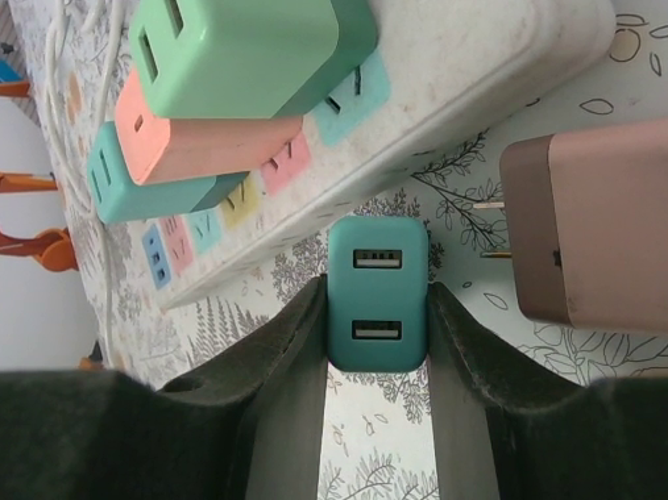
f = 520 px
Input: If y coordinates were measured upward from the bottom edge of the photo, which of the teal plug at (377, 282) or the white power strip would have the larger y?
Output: the white power strip
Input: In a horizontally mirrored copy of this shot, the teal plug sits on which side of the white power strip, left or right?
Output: right
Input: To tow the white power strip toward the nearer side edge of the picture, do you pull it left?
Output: no
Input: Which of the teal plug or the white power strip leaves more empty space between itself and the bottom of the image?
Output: the white power strip
